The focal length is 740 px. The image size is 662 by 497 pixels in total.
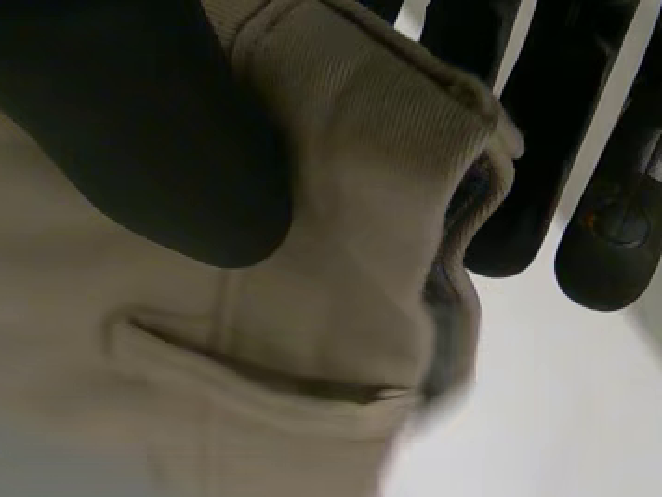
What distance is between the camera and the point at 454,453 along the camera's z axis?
401 millimetres

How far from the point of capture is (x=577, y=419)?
509mm

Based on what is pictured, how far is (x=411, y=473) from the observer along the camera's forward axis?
37.1 cm

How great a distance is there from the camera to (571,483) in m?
0.462

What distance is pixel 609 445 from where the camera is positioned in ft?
1.710

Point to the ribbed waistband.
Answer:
(350, 71)

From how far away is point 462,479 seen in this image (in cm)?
39.3
